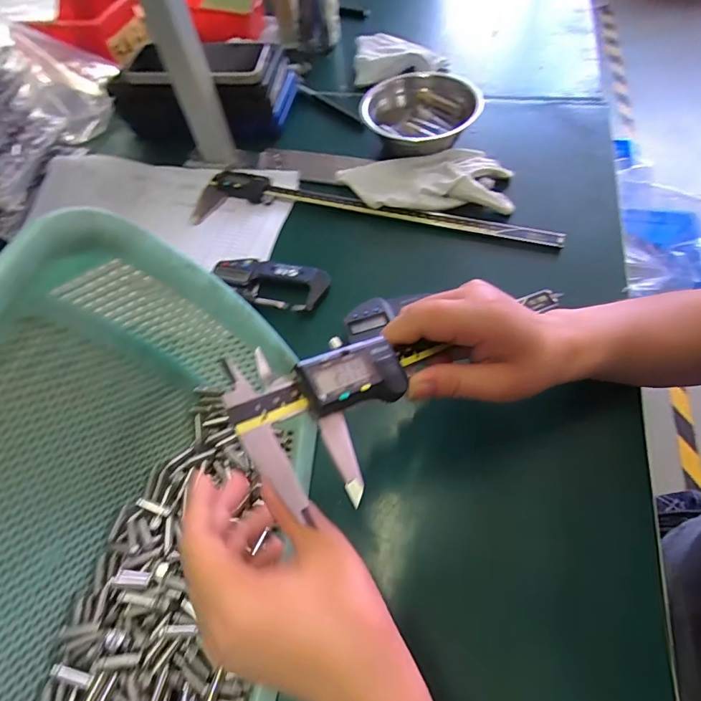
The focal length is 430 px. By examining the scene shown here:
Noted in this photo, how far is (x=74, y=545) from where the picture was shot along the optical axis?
0.24m

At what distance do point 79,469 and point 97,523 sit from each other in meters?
0.04

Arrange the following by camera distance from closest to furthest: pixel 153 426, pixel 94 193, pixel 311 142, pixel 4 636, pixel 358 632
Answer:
pixel 358 632, pixel 4 636, pixel 153 426, pixel 94 193, pixel 311 142

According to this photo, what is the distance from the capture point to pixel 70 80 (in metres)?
0.58

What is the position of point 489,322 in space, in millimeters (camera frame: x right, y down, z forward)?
(76, -15, 232)

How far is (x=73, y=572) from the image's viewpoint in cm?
23.8

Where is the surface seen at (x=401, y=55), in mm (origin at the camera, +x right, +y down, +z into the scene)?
(65, -377, 545)

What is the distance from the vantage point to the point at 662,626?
0.30 m

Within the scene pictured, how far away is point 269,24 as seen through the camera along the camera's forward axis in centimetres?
61.8

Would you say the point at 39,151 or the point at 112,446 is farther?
the point at 39,151

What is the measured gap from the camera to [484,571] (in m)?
0.35

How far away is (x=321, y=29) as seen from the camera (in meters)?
0.59

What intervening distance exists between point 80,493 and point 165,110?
1.380 ft

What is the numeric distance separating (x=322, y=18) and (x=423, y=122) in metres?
0.24

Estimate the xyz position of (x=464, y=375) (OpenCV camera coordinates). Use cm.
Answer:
(6.4, 1.4, 24.0)

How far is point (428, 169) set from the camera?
0.46 m

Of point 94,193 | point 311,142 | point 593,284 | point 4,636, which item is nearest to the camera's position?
point 4,636

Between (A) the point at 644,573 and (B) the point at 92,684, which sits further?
(A) the point at 644,573

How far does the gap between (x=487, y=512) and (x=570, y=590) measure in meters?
0.08

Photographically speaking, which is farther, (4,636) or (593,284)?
(593,284)

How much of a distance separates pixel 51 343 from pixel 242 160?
0.35m

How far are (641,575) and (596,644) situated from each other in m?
0.06

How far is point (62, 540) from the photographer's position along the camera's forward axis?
235 mm
